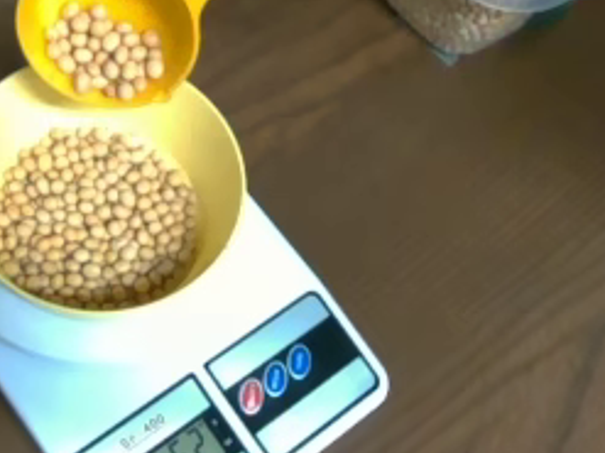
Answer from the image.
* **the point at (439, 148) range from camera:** 475 millimetres
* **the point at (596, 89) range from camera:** 527 millimetres
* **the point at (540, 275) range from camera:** 454 millimetres
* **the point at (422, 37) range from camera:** 507 millimetres
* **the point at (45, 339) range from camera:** 315 millimetres
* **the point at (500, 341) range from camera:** 429 millimetres
